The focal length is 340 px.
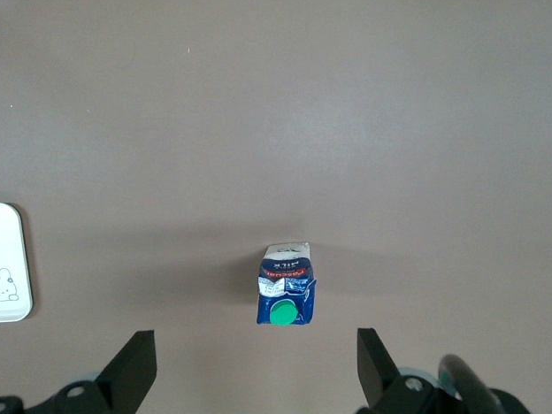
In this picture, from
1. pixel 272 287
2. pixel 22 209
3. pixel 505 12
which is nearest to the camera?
pixel 272 287

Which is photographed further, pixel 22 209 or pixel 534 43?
pixel 22 209

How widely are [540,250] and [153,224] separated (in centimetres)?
69.6

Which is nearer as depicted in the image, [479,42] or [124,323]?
[479,42]

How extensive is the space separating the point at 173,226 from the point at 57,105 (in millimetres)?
290

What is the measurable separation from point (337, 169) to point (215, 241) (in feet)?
0.823

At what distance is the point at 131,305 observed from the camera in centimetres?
63.3

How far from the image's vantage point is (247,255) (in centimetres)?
61.7

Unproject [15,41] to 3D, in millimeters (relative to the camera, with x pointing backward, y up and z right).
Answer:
(-587, 283, -445)

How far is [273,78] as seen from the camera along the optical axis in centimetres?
58.3

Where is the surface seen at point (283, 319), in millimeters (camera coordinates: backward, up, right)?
(-417, -138, 9)

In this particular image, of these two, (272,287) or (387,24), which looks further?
(387,24)

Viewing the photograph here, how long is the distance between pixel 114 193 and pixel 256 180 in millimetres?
256

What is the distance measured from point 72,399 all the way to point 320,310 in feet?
1.838

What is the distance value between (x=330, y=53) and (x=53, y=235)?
589 millimetres

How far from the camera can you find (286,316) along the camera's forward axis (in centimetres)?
41.7

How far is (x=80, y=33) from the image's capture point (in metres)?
0.583

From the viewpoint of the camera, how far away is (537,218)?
596mm

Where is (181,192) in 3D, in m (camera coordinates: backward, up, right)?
(-0.608, 0.026, -0.167)

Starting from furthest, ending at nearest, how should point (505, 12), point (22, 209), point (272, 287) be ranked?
point (22, 209), point (505, 12), point (272, 287)

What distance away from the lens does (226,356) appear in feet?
2.096

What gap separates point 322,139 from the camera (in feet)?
1.941

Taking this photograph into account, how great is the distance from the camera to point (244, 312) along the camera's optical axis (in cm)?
62.9
